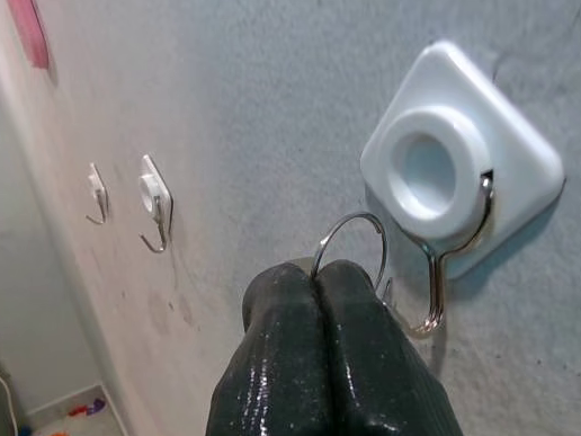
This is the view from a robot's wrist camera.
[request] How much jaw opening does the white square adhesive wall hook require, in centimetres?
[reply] 4.1 centimeters, roughly.
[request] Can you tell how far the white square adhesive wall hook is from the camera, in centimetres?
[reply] About 9.1 centimeters.
